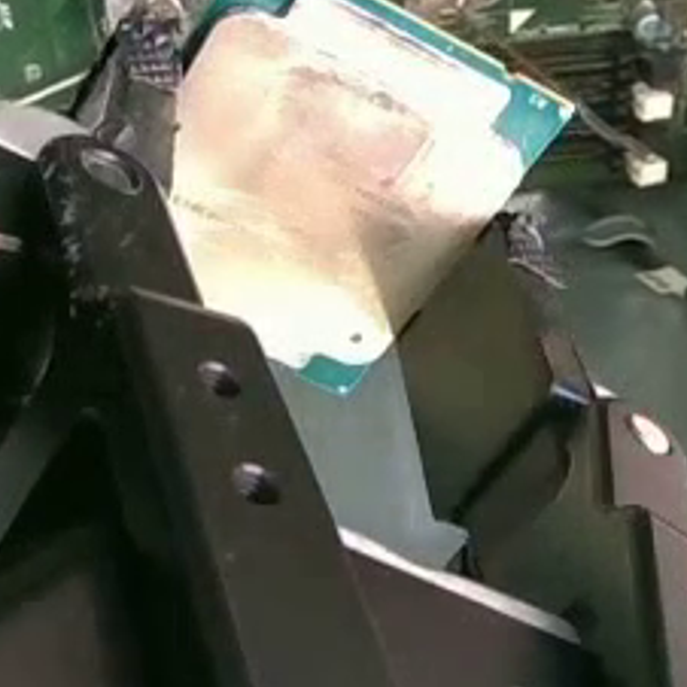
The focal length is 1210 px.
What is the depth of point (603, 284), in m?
0.313
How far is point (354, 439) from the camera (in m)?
0.274
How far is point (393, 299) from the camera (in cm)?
15.4
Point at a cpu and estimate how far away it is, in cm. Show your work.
Location: (317, 156)
Opposite edges: (177, 93), (458, 250)
Span in pixels = sqrt((458 - 177)^2 + (250 - 93)^2) = 322 px
True span: about 4.0 cm
Depth = focal length * true span / span in pixels = 1210 * 4.0 / 322 = 15.0 cm
